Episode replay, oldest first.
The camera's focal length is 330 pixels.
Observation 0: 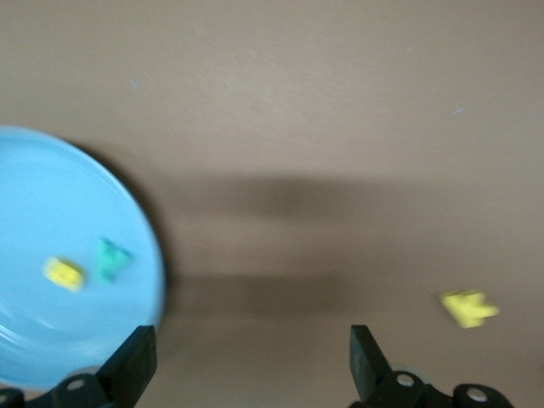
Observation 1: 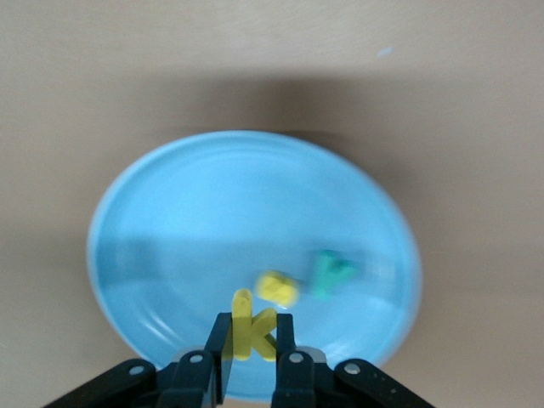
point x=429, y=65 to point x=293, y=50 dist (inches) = 3
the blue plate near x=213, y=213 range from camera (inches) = 8
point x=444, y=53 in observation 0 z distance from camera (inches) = 9
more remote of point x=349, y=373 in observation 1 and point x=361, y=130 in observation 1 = point x=361, y=130 in observation 1
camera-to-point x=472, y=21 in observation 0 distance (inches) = 9
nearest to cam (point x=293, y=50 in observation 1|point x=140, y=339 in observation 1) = point x=293, y=50 in observation 1
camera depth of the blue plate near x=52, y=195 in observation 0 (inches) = 10
